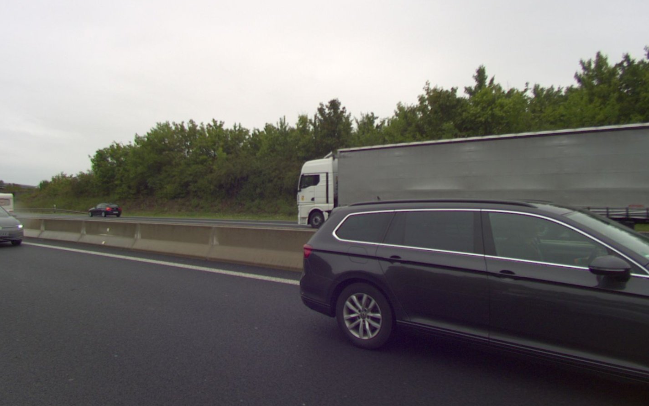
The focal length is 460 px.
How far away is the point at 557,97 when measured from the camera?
37.7 m

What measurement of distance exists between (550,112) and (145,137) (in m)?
43.6

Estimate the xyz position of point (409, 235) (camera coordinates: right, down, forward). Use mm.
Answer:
(780, 296, 4333)

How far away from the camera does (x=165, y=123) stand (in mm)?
56394

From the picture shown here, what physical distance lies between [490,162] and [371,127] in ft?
92.2

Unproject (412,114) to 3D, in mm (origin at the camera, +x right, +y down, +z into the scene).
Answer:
(7522, -7389, 39837)

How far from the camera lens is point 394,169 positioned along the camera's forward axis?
2158 cm

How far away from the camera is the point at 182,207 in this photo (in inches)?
1943

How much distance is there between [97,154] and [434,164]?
197 feet

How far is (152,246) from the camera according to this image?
12.4 metres

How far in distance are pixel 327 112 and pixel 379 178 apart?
2238 cm

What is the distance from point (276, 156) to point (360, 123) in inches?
401

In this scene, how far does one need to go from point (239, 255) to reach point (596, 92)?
29.5 meters

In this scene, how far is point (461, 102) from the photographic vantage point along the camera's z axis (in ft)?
121

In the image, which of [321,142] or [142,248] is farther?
[321,142]

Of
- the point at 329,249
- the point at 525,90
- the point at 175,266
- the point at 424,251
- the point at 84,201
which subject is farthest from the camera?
the point at 84,201

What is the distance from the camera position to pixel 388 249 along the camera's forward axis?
14.4ft

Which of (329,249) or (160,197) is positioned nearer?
(329,249)

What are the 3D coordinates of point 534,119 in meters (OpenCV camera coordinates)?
(17.12, -6.69, 38.85)

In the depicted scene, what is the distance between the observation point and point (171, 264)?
10418 mm

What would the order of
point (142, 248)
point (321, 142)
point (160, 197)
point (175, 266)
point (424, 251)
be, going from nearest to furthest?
point (424, 251), point (175, 266), point (142, 248), point (321, 142), point (160, 197)

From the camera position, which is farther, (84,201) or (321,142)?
(84,201)

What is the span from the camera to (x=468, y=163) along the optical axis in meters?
19.6
